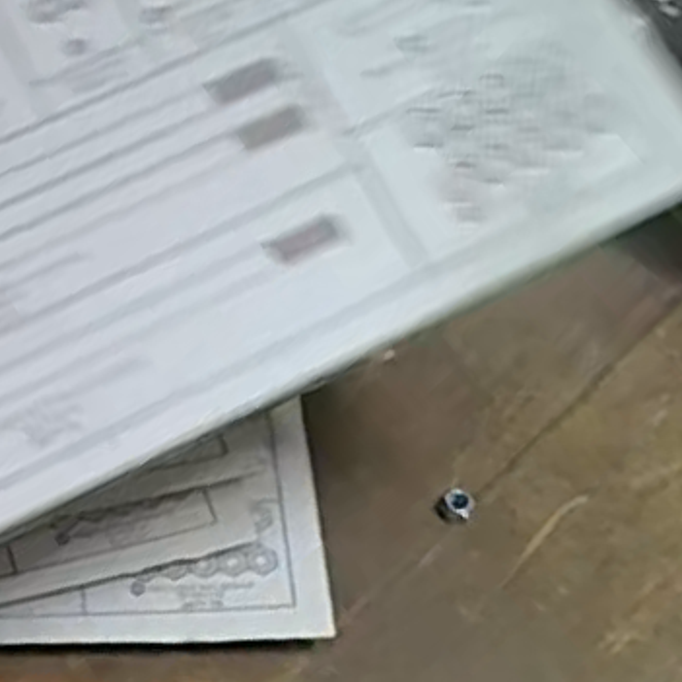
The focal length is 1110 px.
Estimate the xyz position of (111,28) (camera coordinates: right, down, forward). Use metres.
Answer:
(-0.086, -0.116, 0.417)

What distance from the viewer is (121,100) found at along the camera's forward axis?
40.9cm

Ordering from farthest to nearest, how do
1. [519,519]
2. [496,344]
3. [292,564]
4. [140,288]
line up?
[496,344] > [519,519] > [292,564] > [140,288]

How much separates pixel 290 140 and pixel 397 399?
246 mm

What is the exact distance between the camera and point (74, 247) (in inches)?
15.34

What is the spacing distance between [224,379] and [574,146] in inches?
6.32

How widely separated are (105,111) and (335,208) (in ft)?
0.30

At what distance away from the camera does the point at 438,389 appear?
25.60 inches

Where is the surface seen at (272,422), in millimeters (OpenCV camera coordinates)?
(-36, 43, 587)

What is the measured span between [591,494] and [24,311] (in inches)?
14.29

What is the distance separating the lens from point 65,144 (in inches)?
15.73

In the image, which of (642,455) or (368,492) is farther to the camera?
(642,455)

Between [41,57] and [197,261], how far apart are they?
0.316 feet

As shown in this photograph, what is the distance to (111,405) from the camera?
1.219 feet

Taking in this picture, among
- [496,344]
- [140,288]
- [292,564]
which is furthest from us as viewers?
[496,344]

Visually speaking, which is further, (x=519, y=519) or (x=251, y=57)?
(x=519, y=519)

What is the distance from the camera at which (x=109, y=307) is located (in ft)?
1.26

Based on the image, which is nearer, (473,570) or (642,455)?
(473,570)

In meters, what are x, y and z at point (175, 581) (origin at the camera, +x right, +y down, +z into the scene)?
(-0.080, 0.117, 0.528)

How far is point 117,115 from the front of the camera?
0.41 metres

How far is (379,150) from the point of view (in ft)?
1.39

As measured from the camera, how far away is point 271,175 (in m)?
0.41

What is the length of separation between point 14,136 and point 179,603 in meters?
0.24
